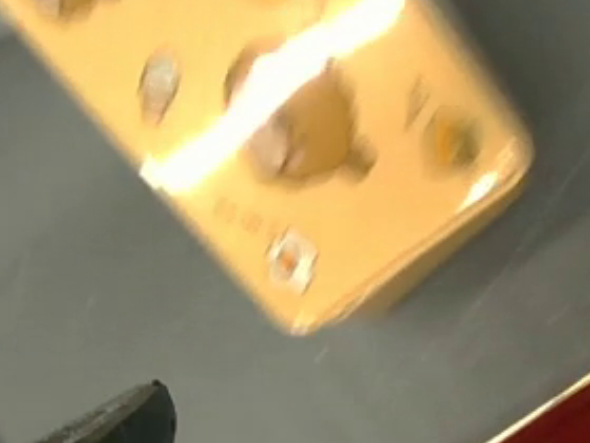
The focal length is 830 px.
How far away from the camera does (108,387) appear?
1.564 ft

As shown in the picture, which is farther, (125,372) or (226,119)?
(125,372)

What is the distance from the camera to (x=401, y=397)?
0.41 m

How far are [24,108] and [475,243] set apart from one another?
0.28 metres

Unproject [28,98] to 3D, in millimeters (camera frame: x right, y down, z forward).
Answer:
(-155, -71, 523)

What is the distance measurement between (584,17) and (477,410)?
199mm

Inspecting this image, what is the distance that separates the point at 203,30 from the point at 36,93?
257mm

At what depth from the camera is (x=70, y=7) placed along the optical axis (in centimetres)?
30.2

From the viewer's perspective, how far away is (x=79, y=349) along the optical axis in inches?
19.21

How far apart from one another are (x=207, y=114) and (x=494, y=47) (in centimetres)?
17.8

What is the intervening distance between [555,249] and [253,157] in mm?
167

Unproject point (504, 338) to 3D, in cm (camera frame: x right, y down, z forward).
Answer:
(10.2, 5.7, 39.1)

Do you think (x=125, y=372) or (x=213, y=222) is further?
(x=125, y=372)

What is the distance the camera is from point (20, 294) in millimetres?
508

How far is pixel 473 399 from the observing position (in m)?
0.39

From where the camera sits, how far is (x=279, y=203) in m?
0.30

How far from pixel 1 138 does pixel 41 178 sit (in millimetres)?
39

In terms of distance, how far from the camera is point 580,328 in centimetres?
37.7

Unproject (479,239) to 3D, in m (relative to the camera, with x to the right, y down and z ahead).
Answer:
(0.091, 0.009, 0.403)

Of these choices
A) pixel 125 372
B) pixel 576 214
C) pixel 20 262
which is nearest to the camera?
pixel 576 214

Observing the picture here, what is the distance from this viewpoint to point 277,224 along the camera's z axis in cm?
30.6

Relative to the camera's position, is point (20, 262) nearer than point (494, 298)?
No

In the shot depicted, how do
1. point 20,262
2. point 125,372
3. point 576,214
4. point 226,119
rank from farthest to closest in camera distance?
point 20,262 > point 125,372 > point 576,214 > point 226,119
